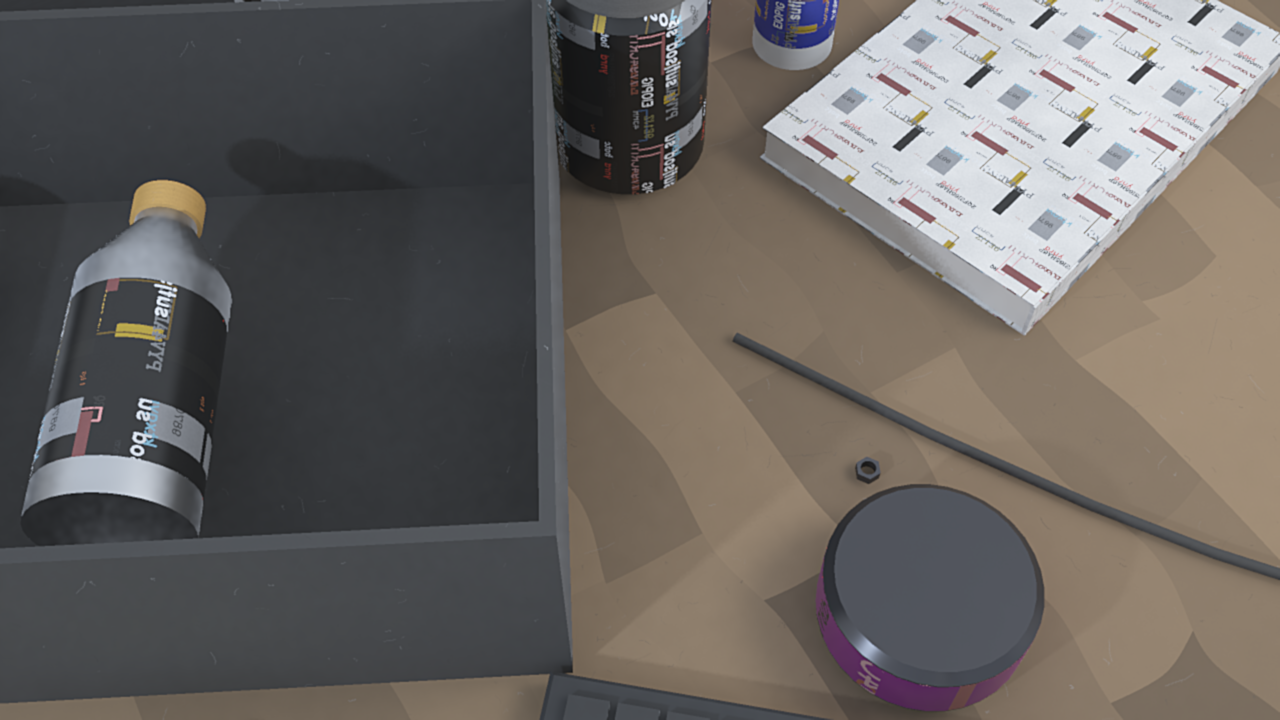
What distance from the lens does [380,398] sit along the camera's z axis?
1.977 feet

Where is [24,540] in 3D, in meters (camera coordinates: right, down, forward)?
(-0.257, 0.075, 0.564)

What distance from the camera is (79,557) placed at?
1.414 feet

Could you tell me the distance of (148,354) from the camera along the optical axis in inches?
20.31

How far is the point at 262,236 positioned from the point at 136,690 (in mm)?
229

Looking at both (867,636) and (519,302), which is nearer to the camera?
(867,636)

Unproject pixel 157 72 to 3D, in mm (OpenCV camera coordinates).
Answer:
(-214, -127, 600)

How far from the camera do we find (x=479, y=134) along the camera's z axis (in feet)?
2.109

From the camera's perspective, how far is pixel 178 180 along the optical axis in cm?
65.8

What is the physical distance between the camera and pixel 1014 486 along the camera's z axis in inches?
22.83

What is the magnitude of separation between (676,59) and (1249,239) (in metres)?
0.294

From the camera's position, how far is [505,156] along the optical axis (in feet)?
2.154

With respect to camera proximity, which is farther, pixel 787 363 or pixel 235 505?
pixel 787 363

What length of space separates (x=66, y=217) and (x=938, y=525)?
1.445ft

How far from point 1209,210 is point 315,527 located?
452mm

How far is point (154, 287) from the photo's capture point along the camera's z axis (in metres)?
0.532

